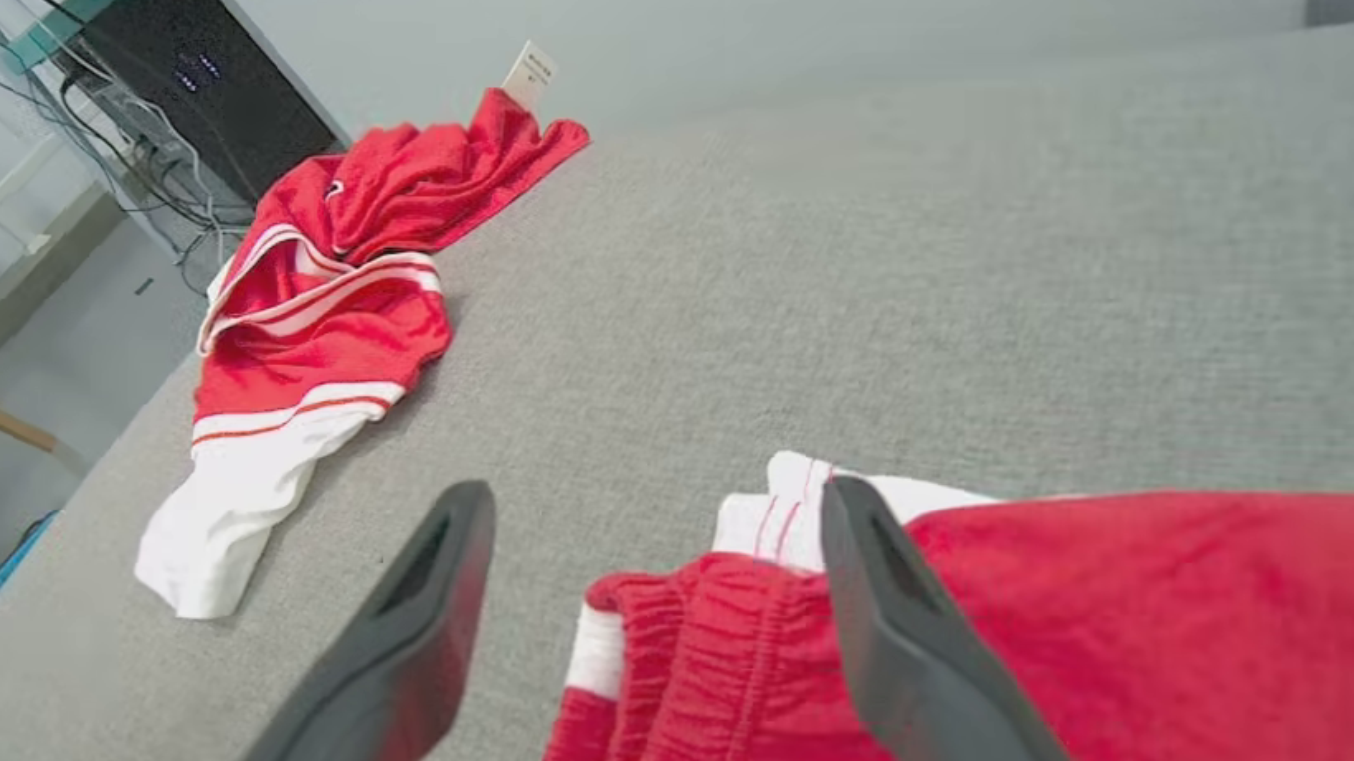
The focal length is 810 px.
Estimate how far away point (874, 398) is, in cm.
22.5
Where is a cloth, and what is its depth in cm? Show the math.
Pixel: (327, 317)
Edges: (142, 582), (455, 126)
Size in pixels = √((455 - 142)² + (582 - 126)²) = 553 px
Actual size ≈ 28.0 cm
Distance from the camera = focal length · actual size / size in pixels = 810 · 28.0 / 553 = 41.0 cm
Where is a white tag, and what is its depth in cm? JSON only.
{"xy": [534, 70], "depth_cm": 46.8}
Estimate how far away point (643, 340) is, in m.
0.290
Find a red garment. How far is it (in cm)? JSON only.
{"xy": [1326, 667], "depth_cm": 10.8}
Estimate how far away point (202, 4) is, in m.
1.611
